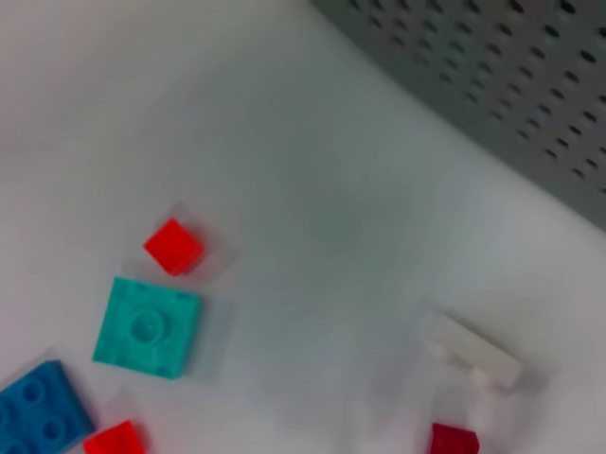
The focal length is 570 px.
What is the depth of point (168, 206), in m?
0.229
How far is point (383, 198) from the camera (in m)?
0.222
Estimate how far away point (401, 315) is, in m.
0.214
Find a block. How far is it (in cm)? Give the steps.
Pixel: (150, 322)
Edge pixels: (105, 317), (193, 339)
Size in the image = √((193 - 105)² + (339 - 317)²) = 91 px
Actual size ≈ 3.3 cm
Distance = focal length · actual size / size in the image = 570 · 3.3 / 91 = 20.7 cm
